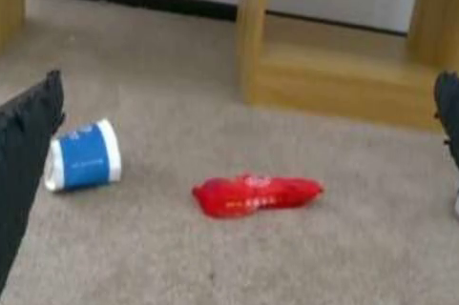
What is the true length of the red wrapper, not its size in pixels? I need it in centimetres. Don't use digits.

Twenty-two centimetres.

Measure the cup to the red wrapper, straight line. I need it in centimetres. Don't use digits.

Twenty-nine centimetres.

